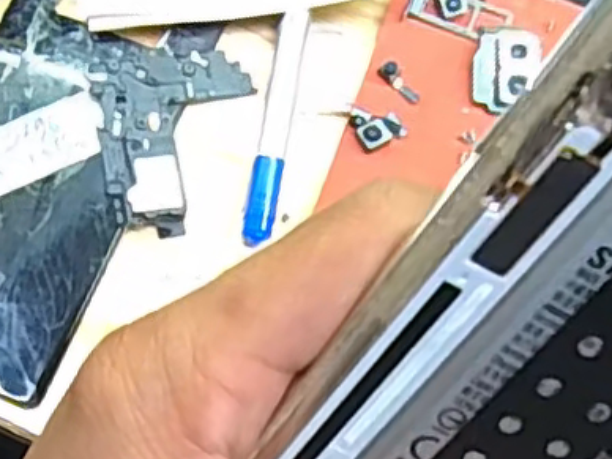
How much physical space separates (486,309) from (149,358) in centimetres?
4.7

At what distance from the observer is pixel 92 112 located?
285 millimetres

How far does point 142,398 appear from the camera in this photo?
12.7 cm

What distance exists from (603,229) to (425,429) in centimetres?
3.8

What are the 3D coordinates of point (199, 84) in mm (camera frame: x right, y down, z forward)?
(-37, -48, 300)

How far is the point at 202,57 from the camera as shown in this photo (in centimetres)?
30.3

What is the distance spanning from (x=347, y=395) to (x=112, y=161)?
0.17m

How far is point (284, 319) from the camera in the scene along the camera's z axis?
0.422 ft

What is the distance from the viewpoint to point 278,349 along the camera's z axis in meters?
0.13

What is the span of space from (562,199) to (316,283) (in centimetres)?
3.3

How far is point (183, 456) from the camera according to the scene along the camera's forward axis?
12.7 centimetres

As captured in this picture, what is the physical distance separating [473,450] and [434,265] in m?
0.03

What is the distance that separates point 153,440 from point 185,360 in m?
0.01

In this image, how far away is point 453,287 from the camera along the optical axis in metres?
0.12

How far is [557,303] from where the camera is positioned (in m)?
0.12

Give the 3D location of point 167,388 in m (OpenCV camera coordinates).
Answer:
(-0.020, 0.023, 0.127)

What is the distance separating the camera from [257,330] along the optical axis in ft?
0.42

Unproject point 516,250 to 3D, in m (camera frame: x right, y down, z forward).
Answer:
(0.025, 0.003, 0.120)
